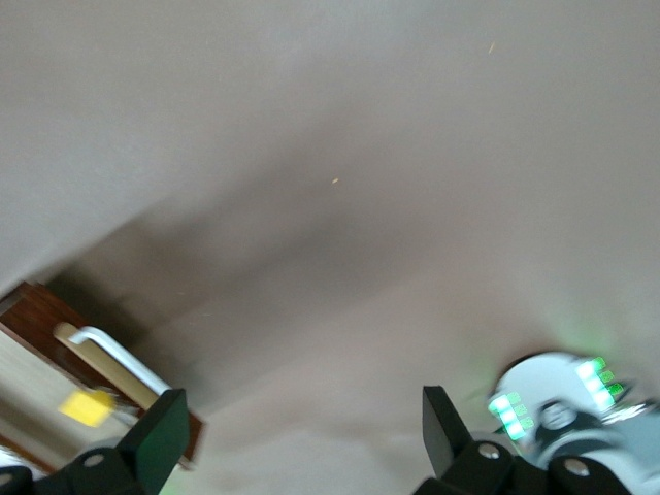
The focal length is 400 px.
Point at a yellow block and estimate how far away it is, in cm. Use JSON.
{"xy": [90, 407], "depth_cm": 51.0}
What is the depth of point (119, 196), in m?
0.57
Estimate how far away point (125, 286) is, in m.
0.64
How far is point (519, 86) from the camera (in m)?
0.48
